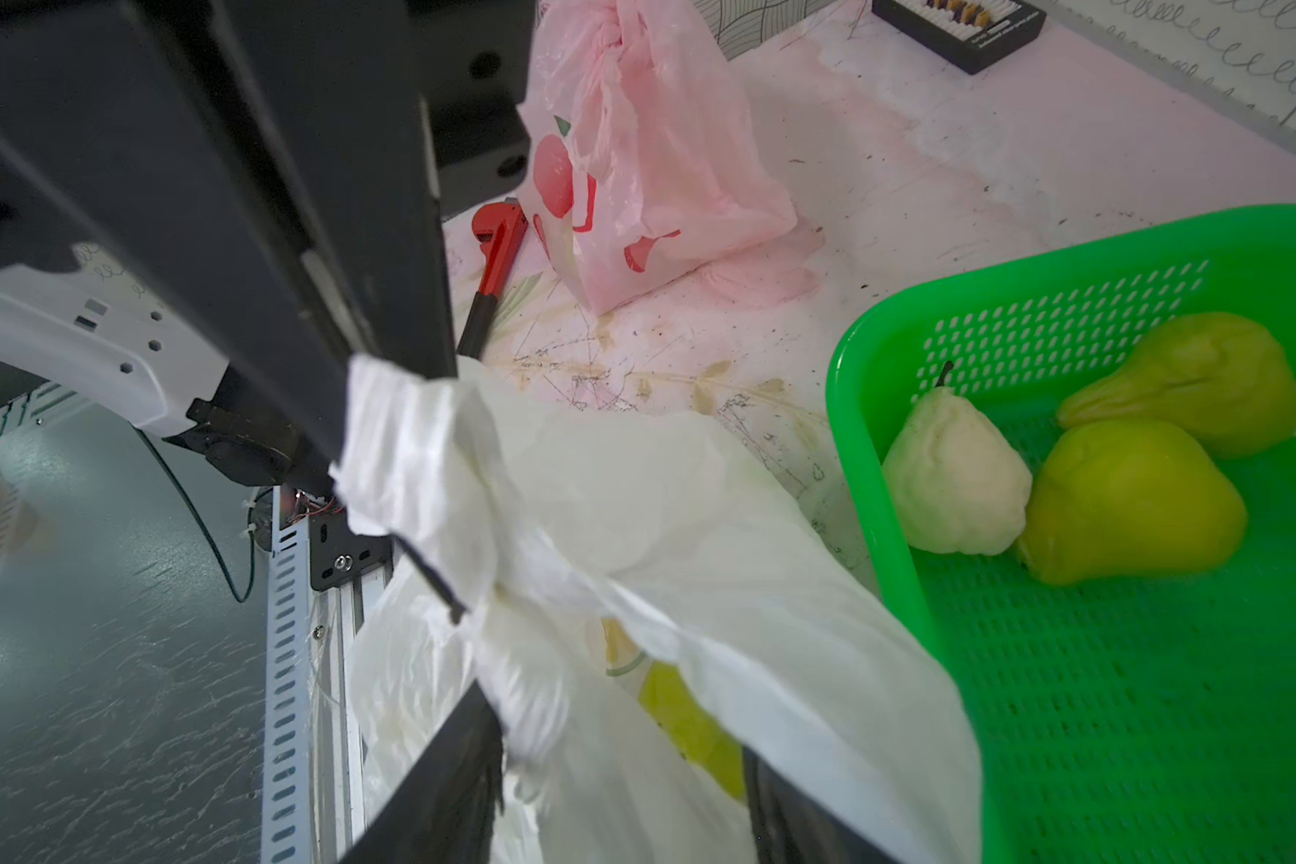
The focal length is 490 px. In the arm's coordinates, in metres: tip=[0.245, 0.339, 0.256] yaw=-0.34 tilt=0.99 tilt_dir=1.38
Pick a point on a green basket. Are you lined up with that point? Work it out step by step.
Green basket: pixel (1145, 691)
Going straight down, the gripper lands at: (617, 695)
Error right in the image: about 0.219 m
Error up in the image: about 0.005 m
Image right, in the arm's axes = (cos(yaw), sin(yaw)) = (cos(-0.34), sin(-0.34)) = (0.943, -0.333)
Image up, in the arm's axes = (-sin(yaw), cos(yaw)) = (0.333, 0.943)
Move = error right * image right + error up * image up = 0.219 * (0.943, -0.333) + 0.005 * (0.333, 0.943) = (0.208, -0.068) m
Goal = tip + move = (0.245, 0.339) + (0.208, -0.068) = (0.453, 0.271) m
Length of the move = sqrt(0.208^2 + (-0.068)^2) = 0.219 m
Lined up (within 0.02 m)? 0.219 >= 0.02, so no
